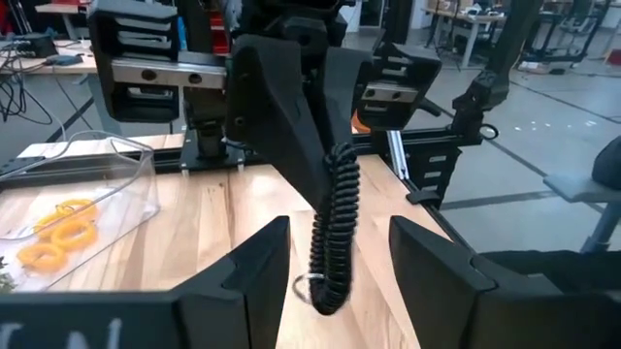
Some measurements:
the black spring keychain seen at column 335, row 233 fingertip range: 0.007m
